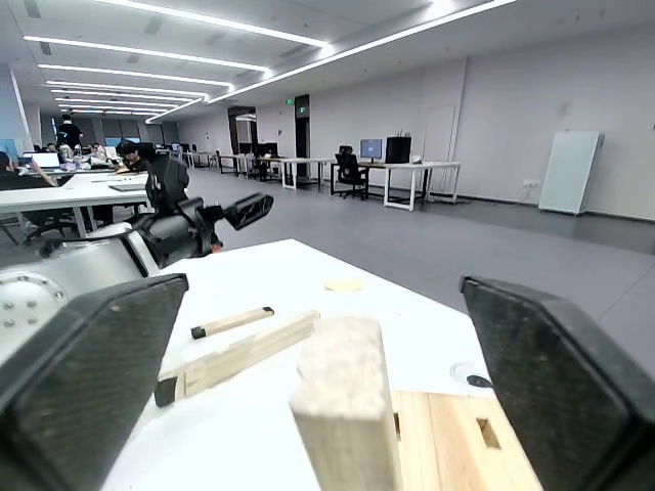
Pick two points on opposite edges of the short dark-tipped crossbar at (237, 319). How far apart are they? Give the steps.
True span ≈ 13.5 cm
Edge pixels: (191, 334), (272, 309)
Span in pixels = sqrt((272 - 191)^2 + (334 - 309)^2) = 85 px
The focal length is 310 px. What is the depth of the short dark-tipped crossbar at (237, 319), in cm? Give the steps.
Depth = focal length * true span / span in pixels = 310 * 13.5 / 85 = 49.2 cm
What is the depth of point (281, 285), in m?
0.668
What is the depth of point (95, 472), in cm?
5.7
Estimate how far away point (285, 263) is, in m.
0.800
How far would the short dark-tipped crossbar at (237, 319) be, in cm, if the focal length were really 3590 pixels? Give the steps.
Depth = focal length * true span / span in pixels = 3590 * 13.5 / 85 = 570.2 cm
